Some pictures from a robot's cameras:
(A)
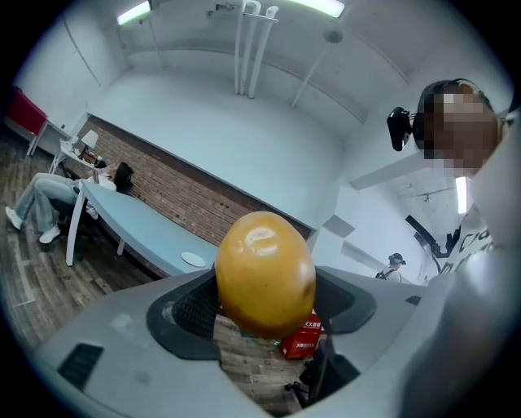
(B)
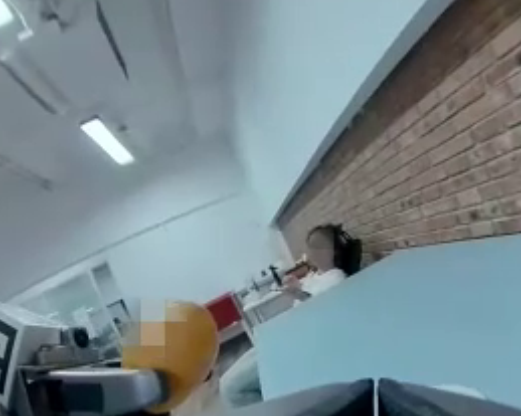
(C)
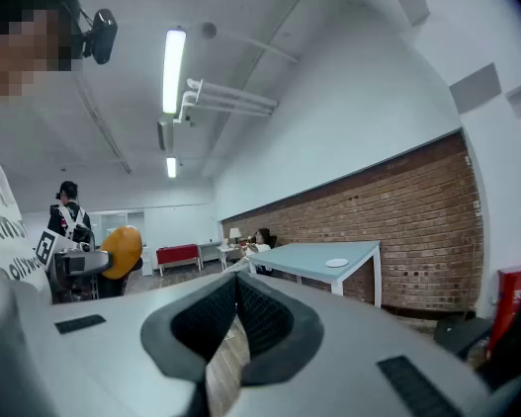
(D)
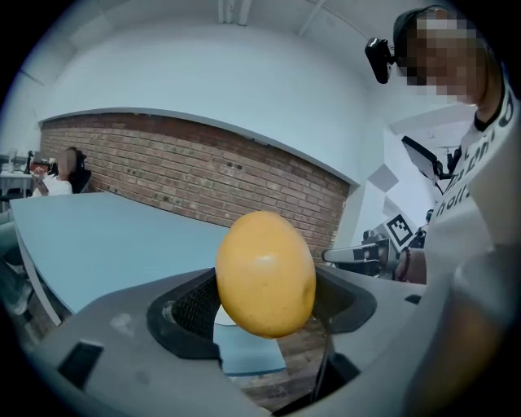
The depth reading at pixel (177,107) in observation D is 0.57m.
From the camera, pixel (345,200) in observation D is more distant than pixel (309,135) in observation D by 0.30m.
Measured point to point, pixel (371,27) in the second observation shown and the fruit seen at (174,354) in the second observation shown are 0.99m apart.
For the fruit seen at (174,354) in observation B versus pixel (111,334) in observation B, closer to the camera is the fruit seen at (174,354) in observation B.
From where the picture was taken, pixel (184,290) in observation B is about 4.62m away.
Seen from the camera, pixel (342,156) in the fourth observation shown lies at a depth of 0.89m.
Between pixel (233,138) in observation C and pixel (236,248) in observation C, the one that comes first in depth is pixel (236,248) in observation C.
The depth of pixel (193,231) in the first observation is 1.25m.
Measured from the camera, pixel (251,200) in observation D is 0.90m away.
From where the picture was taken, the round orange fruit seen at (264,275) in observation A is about 0.06m away.
